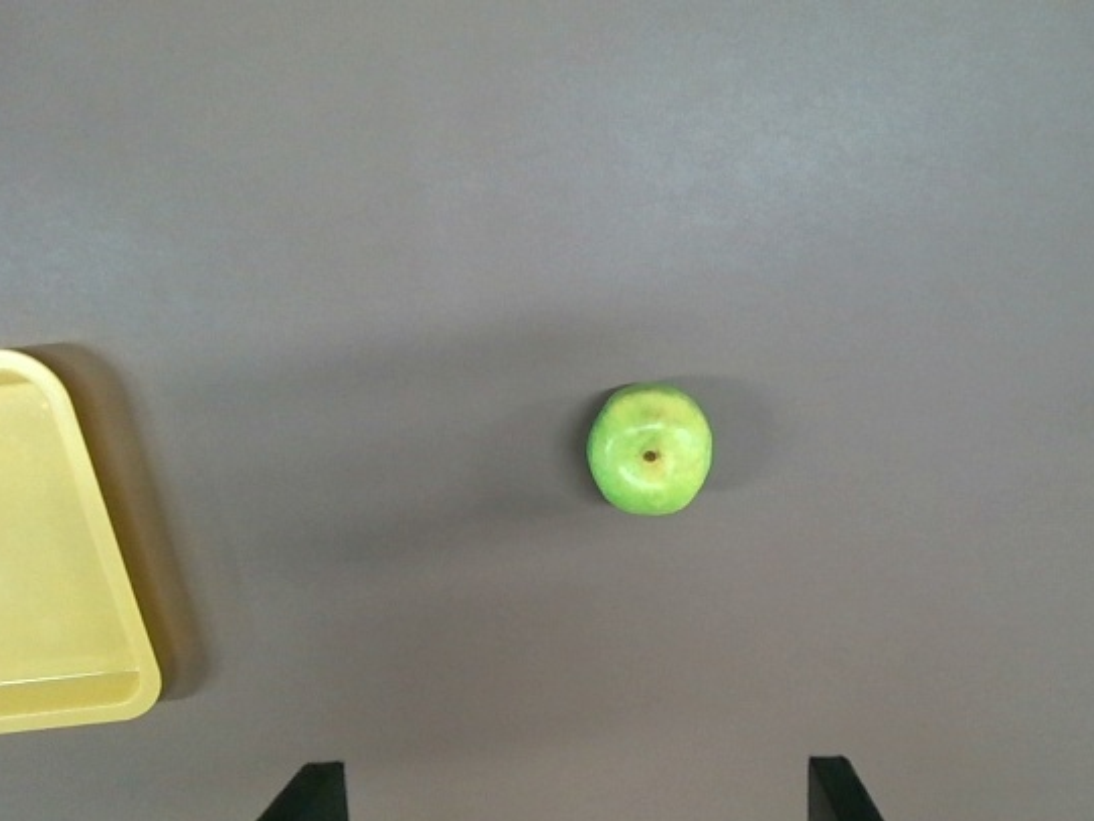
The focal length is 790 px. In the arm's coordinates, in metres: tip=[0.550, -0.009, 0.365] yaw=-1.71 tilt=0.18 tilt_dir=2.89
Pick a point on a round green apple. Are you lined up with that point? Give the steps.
Round green apple: at (650, 435)
Where the gripper would land: (616, 438)
Gap right in the picture ≈ 0.020 m
Gap up in the picture ≈ 0.002 m
Picture right, in the arm's axes = (cos(yaw), sin(yaw)) = (cos(-1.71), sin(-1.71)) = (-0.139, -0.990)
Picture up, in the arm's axes = (-sin(yaw), cos(yaw)) = (0.990, -0.139)
Move = gap right × picture right + gap up × picture up = 0.020 × (-0.139, -0.990) + 0.002 × (0.990, -0.139) = (-0.001, -0.020) m
Target = tip + move = (0.550, -0.009) + (-0.001, -0.020) = (0.549, -0.029) m
Distance to move = √((-0.001)² + (-0.020)²) = 0.02002 m
Lined up (within 0.02 m)? 0.02002 ≥ 0.02, so no
